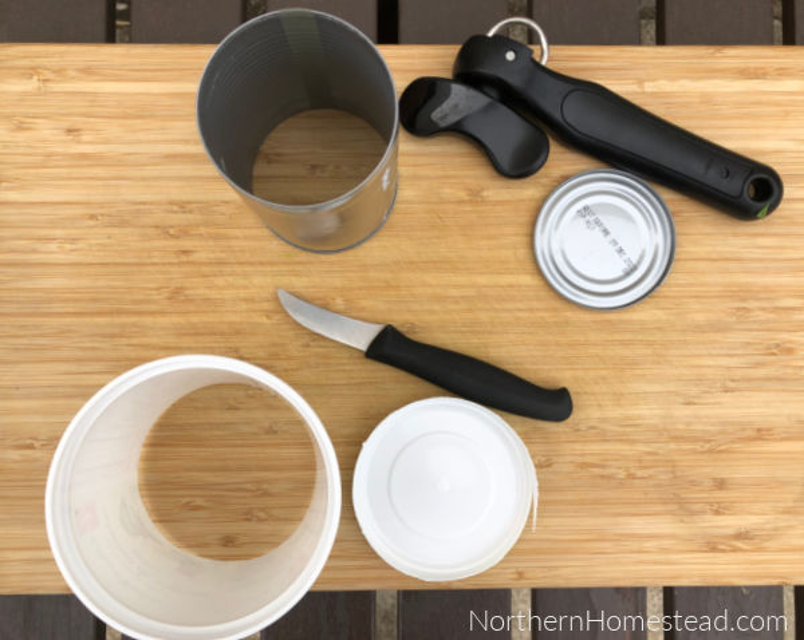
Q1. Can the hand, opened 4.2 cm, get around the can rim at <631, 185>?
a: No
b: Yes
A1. a

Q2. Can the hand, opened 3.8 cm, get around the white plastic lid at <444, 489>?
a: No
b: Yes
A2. a

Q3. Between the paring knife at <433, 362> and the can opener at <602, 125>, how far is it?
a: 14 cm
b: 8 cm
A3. a

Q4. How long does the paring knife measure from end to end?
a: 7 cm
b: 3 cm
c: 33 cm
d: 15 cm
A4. d

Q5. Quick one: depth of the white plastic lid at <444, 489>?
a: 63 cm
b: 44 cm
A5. b

